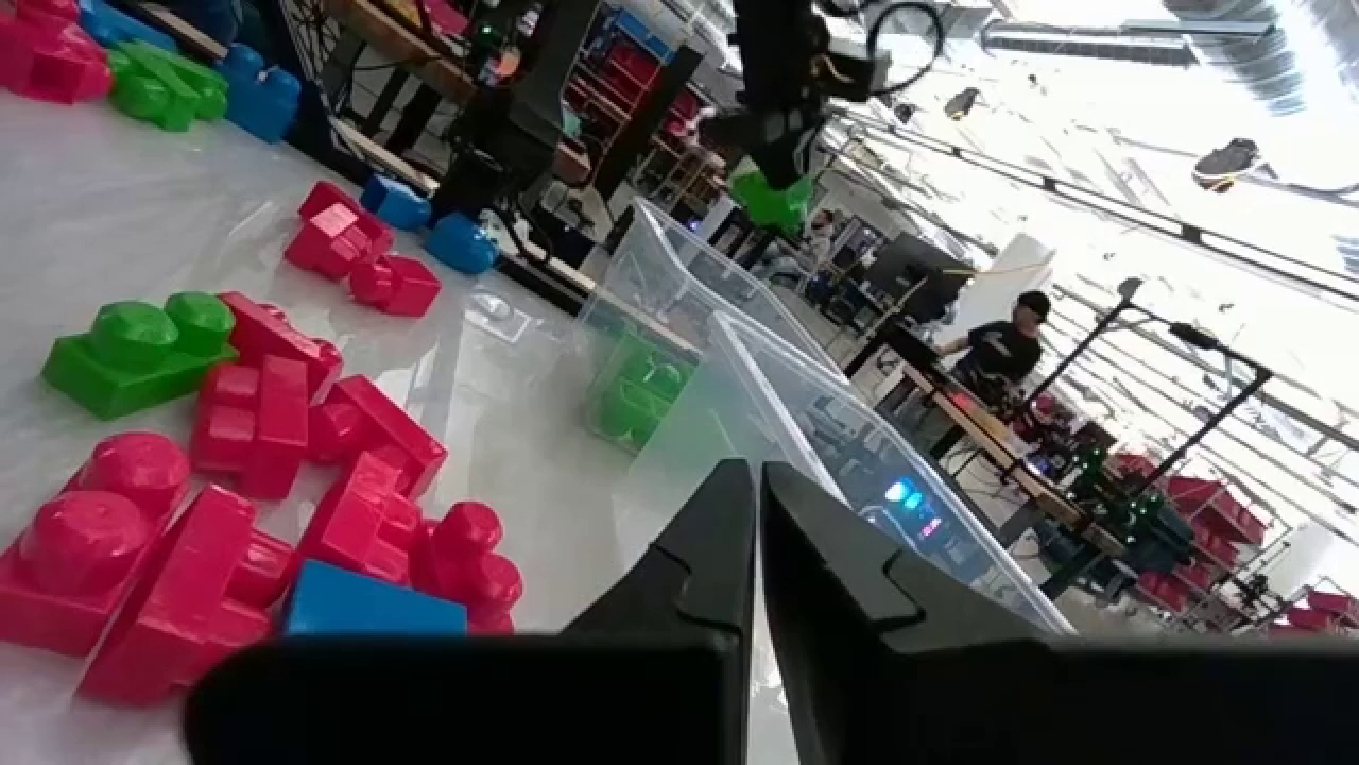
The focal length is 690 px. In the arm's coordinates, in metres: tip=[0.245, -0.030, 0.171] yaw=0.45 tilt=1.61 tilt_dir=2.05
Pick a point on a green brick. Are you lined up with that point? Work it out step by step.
Green brick: pixel (130, 364)
Spot straight below the gripper: below the picture
Error right in the picture ≈ -0.169 m
Error up in the picture ≈ 0.169 m
Picture right, in the arm's axes = (cos(yaw), sin(yaw)) = (cos(0.45), sin(0.45)) = (0.900, 0.435)
Picture up, in the arm's axes = (-sin(yaw), cos(yaw)) = (-0.435, 0.900)
Move = error right * picture right + error up * picture up = -0.169 * (0.900, 0.435) + 0.169 * (-0.435, 0.900) = (-0.226, 0.079) m
Target = tip + move = (0.245, -0.030) + (-0.226, 0.079) = (0.019, 0.049) m
Distance to move = sqrt((-0.226)^2 + 0.079^2) = 0.239 m
Lined up (within 0.02 m)? 0.239 >= 0.02, so no
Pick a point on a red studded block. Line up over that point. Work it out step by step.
Red studded block: pixel (73, 562)
Spot straight below the gripper: below the picture
Error right in the picture ≈ -0.110 m
Error up in the picture ≈ 0.070 m
Picture right, in the arm's axes = (cos(yaw), sin(yaw)) = (cos(0.45), sin(0.45)) = (0.900, 0.435)
Picture up, in the arm's axes = (-sin(yaw), cos(yaw)) = (-0.435, 0.900)
Move = error right * picture right + error up * picture up = -0.110 * (0.900, 0.435) + 0.070 * (-0.435, 0.900) = (-0.129, 0.015) m
Target = tip + move = (0.245, -0.030) + (-0.129, 0.015) = (0.116, -0.015) m
Distance to move = sqrt((-0.129)^2 + 0.015^2) = 0.130 m
Already lined up (within 0.02 m)? 0.130 >= 0.02, so no
